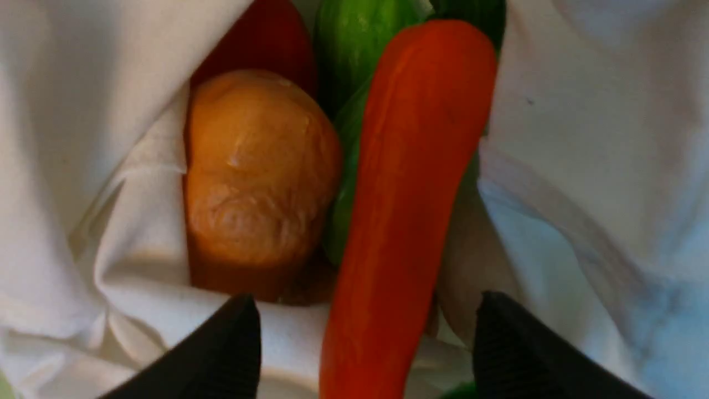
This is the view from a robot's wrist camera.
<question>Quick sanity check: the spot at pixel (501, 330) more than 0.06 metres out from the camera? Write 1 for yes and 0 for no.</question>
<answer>1</answer>
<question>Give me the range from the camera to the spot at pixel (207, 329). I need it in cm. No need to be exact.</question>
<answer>about 10 centimetres</answer>
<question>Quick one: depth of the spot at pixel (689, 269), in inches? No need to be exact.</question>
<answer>about 4 inches</answer>
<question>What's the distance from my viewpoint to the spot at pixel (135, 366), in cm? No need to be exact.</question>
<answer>about 15 centimetres</answer>
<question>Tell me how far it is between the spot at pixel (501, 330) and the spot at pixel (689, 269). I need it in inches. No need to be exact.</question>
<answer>about 2 inches</answer>
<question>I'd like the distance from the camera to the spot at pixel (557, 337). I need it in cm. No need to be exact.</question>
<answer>about 9 centimetres</answer>
